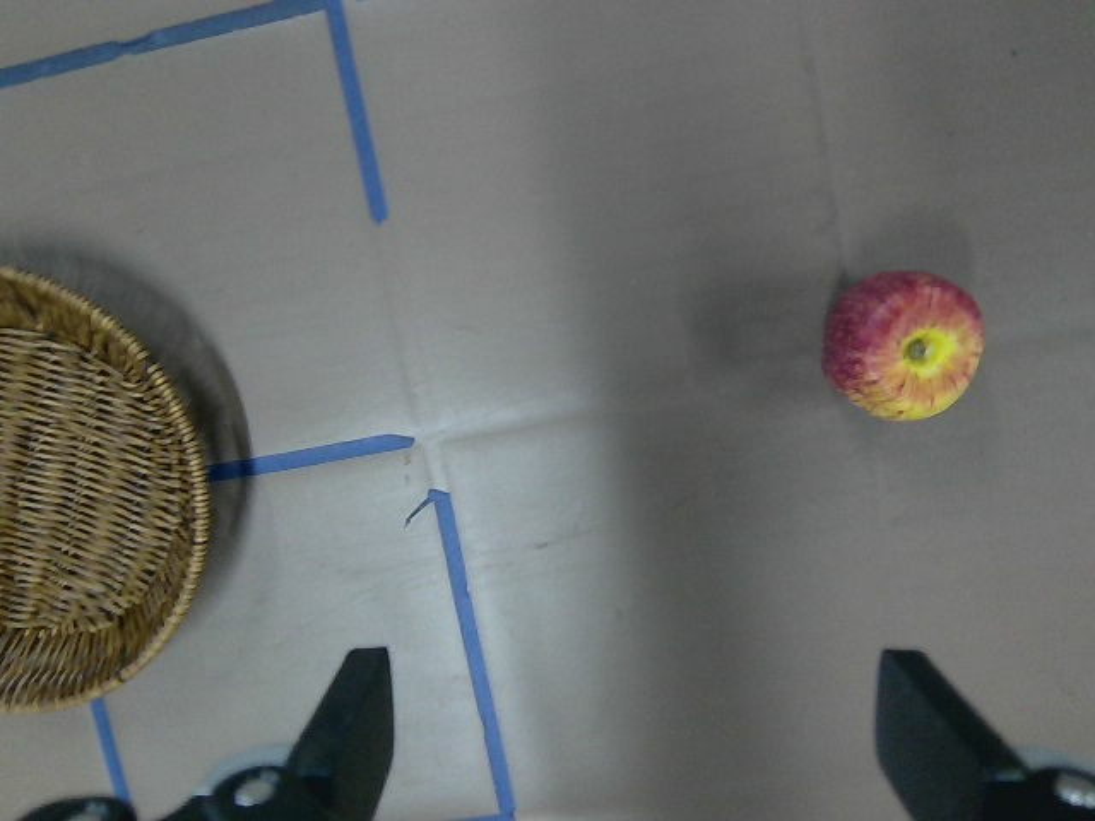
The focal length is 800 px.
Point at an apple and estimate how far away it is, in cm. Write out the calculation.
Position in the image: (902, 329)
Edge pixels: (903, 272), (903, 419)
Span in the image = 419 − 272 = 147 px
Actual span ≈ 6.7 cm
Distance = focal length × actual span / span in the image = 800 × 6.7 / 147 = 36.5 cm
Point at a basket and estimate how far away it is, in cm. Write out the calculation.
Position in the image: (105, 488)
Edge pixels: (105, 313), (105, 691)
Span in the image = 691 − 313 = 378 px
Actual span ≈ 20.3 cm
Distance = focal length × actual span / span in the image = 800 × 20.3 / 378 = 43.0 cm
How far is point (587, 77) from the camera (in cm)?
39.9
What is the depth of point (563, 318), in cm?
42.1
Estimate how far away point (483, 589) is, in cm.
44.7
